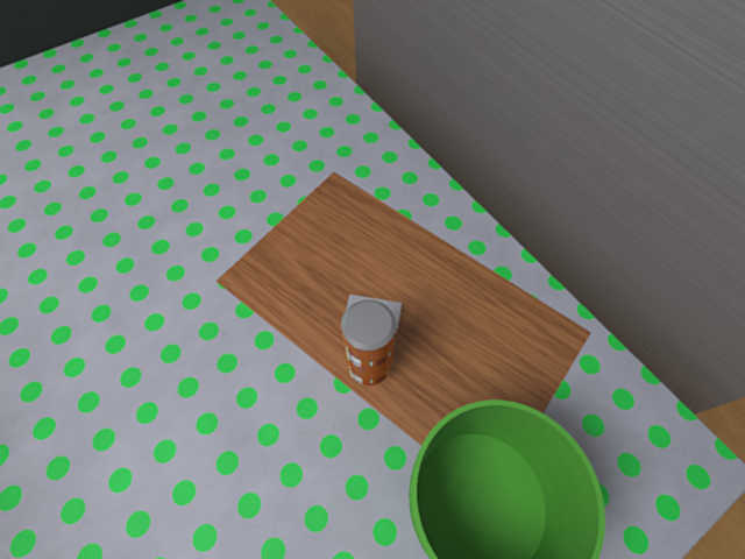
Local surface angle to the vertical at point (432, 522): 90°
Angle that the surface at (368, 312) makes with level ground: 0°
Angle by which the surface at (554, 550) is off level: 86°
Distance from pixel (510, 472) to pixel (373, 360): 19.9 cm
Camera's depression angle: 62°
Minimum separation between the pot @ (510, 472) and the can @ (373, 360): 8.4 cm
